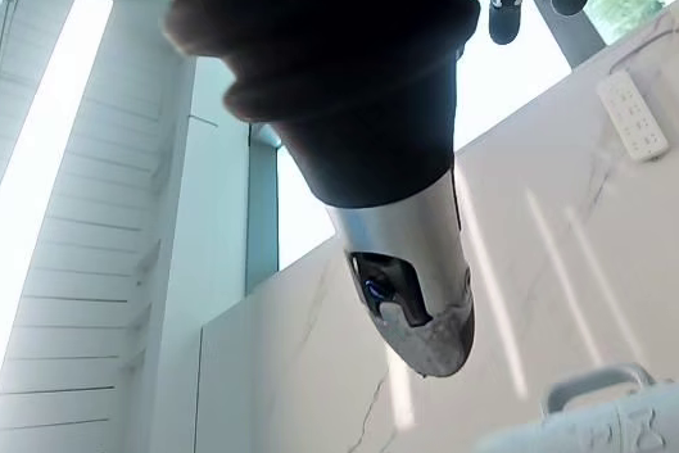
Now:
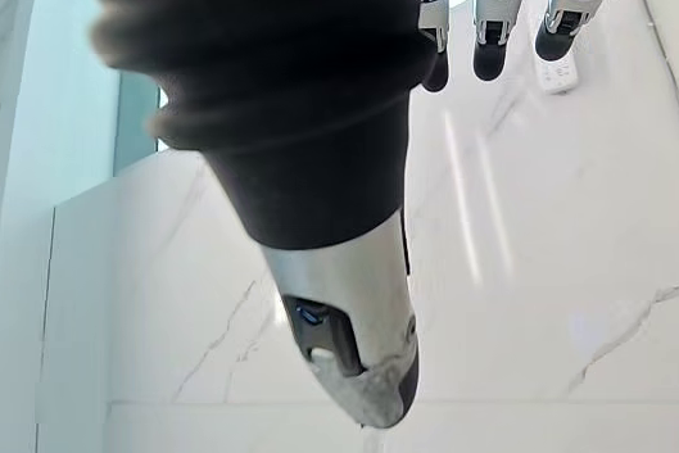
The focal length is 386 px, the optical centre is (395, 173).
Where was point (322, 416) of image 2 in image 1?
out of view
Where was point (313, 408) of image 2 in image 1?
out of view
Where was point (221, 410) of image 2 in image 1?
out of view
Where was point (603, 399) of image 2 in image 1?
out of view
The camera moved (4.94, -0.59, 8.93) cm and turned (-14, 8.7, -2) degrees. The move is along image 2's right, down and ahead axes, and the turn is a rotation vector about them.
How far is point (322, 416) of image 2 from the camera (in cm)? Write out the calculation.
Match in image 1: out of view, so can't triangulate
Depth by eye ~ 85.3 cm
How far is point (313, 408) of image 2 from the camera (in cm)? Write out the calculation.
Match in image 1: out of view, so can't triangulate
Depth by eye ~ 86.7 cm
